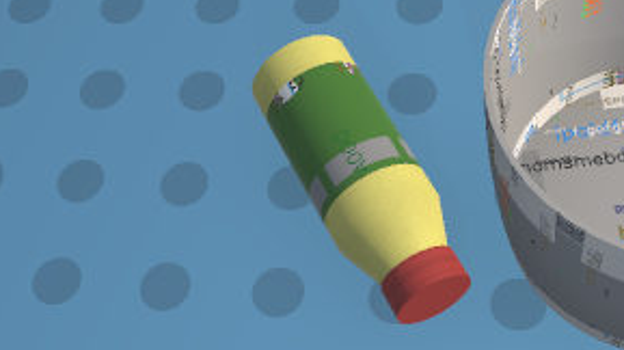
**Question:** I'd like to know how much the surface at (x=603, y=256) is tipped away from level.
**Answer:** 90°

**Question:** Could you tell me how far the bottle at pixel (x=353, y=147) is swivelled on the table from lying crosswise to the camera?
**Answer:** 64°

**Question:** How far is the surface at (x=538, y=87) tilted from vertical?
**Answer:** 6°

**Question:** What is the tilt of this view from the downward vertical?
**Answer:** 30°

